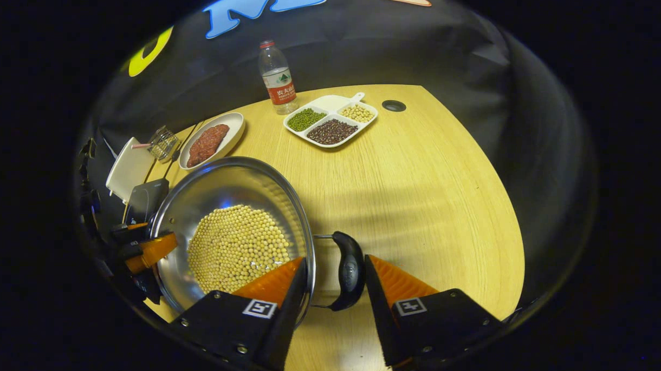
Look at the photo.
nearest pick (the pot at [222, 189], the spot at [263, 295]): The spot at [263, 295].
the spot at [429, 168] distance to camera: 0.232 meters.
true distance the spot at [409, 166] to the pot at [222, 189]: 0.281 meters.
